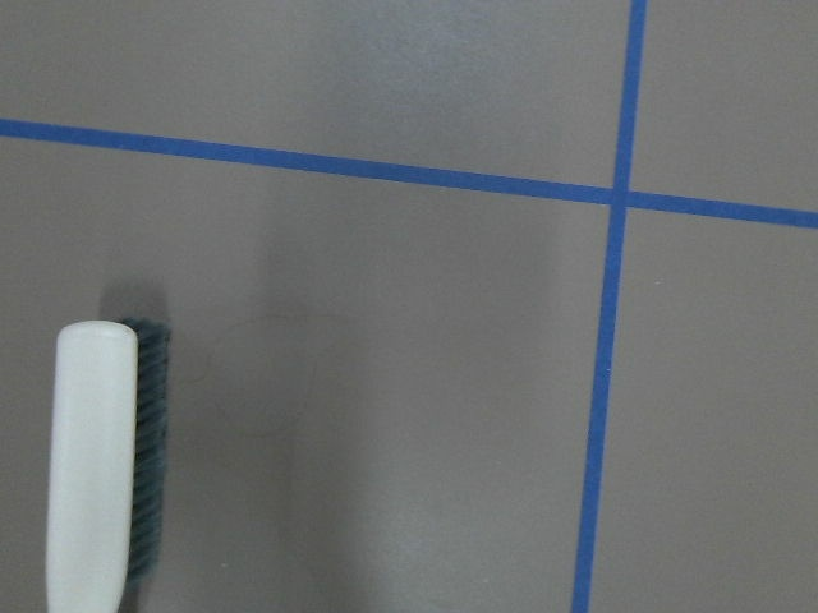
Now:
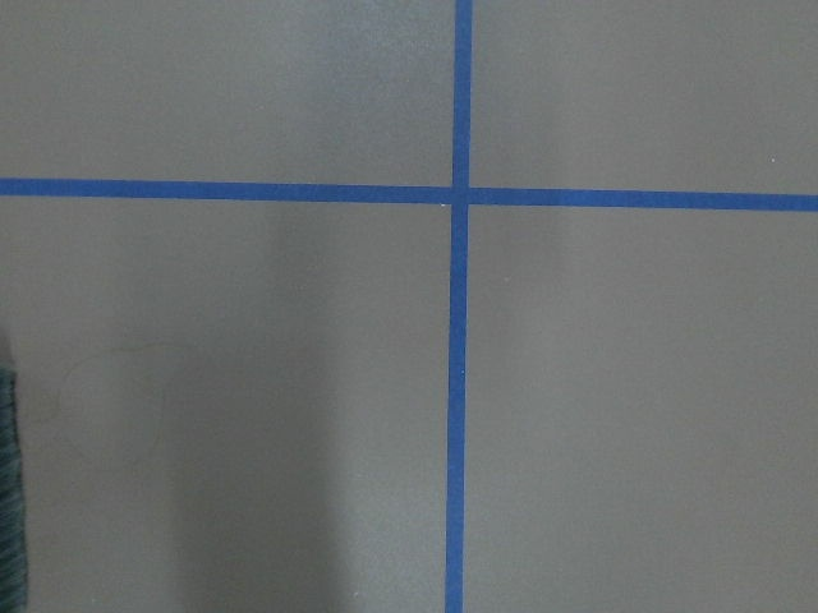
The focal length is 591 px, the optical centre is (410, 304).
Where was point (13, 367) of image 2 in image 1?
[168, 324]
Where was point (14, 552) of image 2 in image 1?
[154, 509]
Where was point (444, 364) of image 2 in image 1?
[590, 361]
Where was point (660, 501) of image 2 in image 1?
[792, 517]
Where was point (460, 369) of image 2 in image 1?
[606, 368]
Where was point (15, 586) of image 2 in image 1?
[151, 544]
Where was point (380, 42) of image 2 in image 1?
[553, 44]
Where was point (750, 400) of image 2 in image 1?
out of view
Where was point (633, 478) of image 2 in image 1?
[768, 491]
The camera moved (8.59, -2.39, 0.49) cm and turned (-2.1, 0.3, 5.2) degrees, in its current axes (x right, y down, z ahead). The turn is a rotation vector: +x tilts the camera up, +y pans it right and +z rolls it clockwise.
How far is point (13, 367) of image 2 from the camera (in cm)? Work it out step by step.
Same point in image 1: (168, 324)
Lens distortion: small
Without the rotation = (168, 324) rotated by (2.1, -0.3, -5.2) degrees = (167, 324)
Disparity in x = 167 - 13 = 154 px
Pixels from centre = 167 - 410 = -243 px
Depth = (focal length * move right - pixels from centre * move ahead) / disparity = (591 * 8.59 - (-243) * 0.49) / 154 = (5076.69 - (-119.07)) / 154 = 5195.76 / 154 = 33.7 cm
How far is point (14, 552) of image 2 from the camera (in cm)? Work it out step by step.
Same point in image 1: (154, 509)
Lens distortion: small
Without the rotation = (154, 509) rotated by (2.1, -0.3, -5.2) degrees = (172, 508)
Disparity in x = 172 - 14 = 158 px
Pixels from centre = 172 - 410 = -238 px
Depth = (focal length * move right - pixels from centre * move ahead) / disparity = (591 * 8.59 - (-238) * 0.49) / 158 = (5076.69 - (-116.62)) / 158 = 5193.31 / 158 = 32.9 cm
